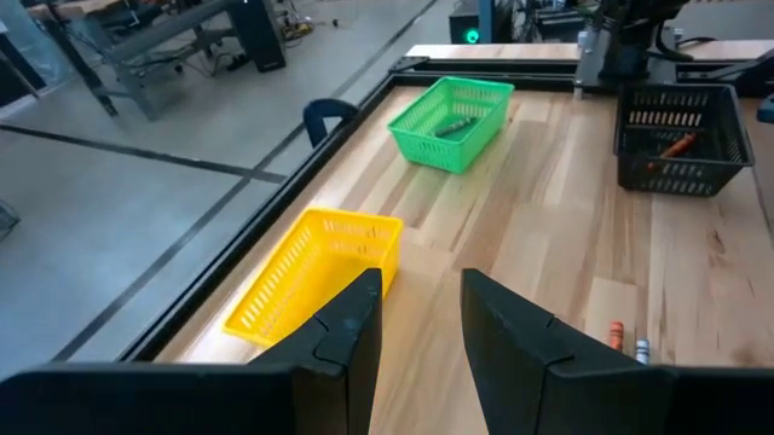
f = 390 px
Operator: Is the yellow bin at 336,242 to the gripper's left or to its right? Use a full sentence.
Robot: Relative to the end effector, the yellow bin at 336,242 falls on the left.
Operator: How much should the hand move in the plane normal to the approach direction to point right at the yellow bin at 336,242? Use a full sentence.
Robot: The in-plane displacement from the gripper axis to the yellow bin at 336,242 amounts to 6.8cm left and 11.0cm down.
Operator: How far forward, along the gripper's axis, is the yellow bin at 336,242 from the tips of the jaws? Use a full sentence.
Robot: Depth-wise, along the approach, the yellow bin at 336,242 lies in front of the fingers by 29.0cm.
